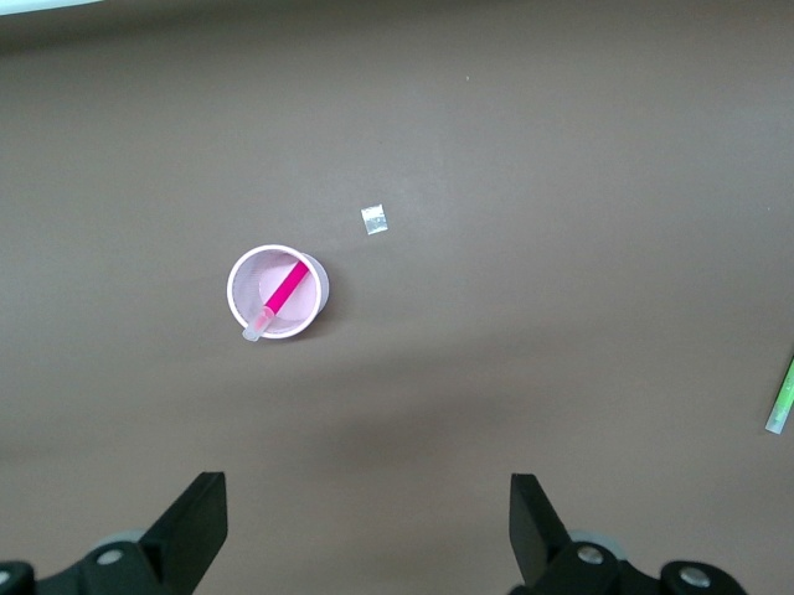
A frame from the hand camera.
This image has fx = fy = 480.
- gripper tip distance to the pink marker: 317 millimeters
